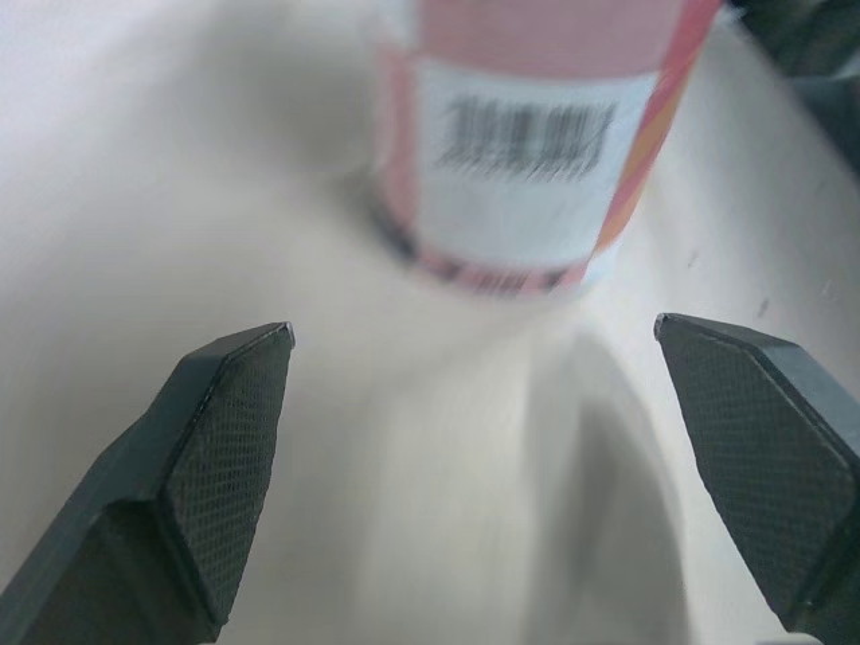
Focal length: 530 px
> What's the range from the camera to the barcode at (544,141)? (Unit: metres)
about 0.086 metres
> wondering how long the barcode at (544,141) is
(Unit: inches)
about 1.0 inches
